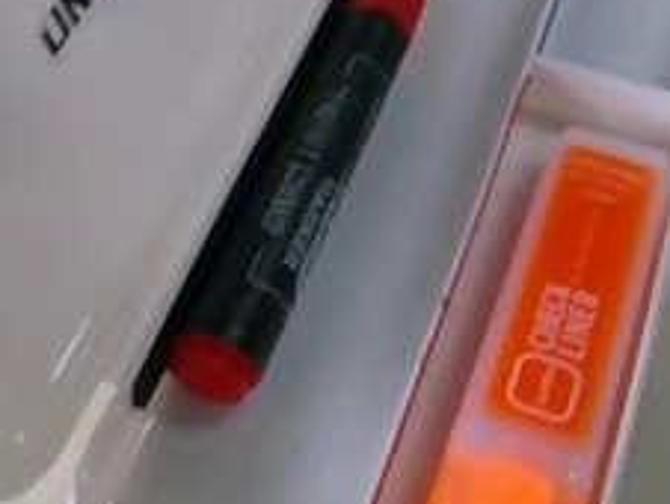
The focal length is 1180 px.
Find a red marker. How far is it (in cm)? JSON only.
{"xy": [232, 321], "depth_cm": 21.0}
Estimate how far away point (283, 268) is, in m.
0.22
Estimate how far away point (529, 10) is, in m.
0.28
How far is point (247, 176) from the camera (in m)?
0.23
